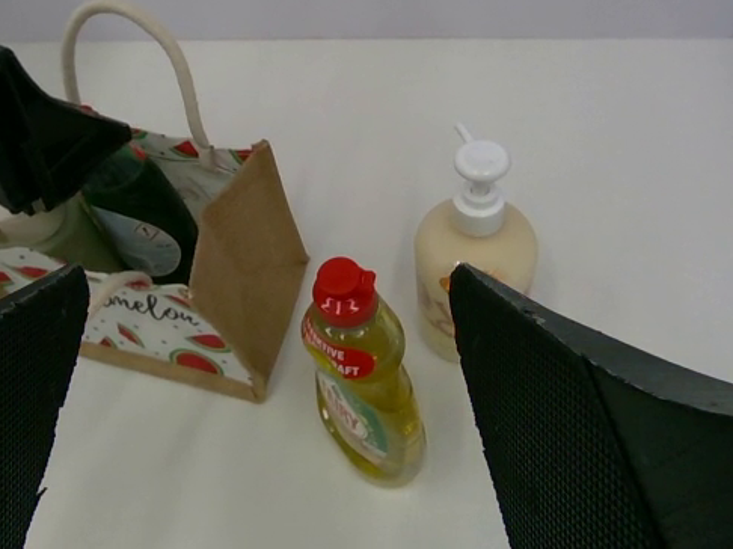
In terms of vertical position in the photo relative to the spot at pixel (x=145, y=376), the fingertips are further up.
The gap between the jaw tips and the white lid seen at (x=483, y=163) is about 21 cm.
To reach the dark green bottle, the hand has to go left.
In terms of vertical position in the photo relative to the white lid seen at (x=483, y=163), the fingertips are further down.
